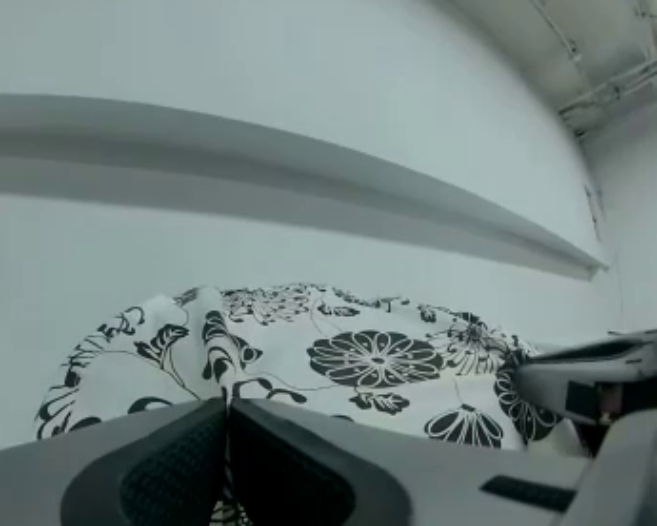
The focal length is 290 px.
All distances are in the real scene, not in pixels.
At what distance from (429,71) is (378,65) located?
115 millimetres

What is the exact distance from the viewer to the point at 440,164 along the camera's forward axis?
0.537 metres

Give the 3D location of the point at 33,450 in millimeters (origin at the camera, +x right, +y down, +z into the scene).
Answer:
(-71, 52, 40)

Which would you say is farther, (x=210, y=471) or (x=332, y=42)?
(x=332, y=42)

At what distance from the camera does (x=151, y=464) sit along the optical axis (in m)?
0.054

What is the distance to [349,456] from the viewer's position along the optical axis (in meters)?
0.070

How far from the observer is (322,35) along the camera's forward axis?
0.425 meters

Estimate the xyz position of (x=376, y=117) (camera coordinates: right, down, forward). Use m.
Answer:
(0.091, -0.242, 0.476)

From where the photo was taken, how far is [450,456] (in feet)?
0.232

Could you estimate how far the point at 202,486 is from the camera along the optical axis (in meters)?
0.076

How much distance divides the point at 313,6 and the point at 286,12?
0.171 ft

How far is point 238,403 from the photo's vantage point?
0.307ft

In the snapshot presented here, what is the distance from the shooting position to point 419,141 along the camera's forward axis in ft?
1.697

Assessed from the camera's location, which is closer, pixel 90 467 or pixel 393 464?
pixel 90 467

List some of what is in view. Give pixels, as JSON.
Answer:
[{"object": "cushion", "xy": [338, 353]}]

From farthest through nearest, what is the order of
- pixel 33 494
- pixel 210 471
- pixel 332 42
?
pixel 332 42
pixel 210 471
pixel 33 494

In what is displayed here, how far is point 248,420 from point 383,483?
0.154 ft

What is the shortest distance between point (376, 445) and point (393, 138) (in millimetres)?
499
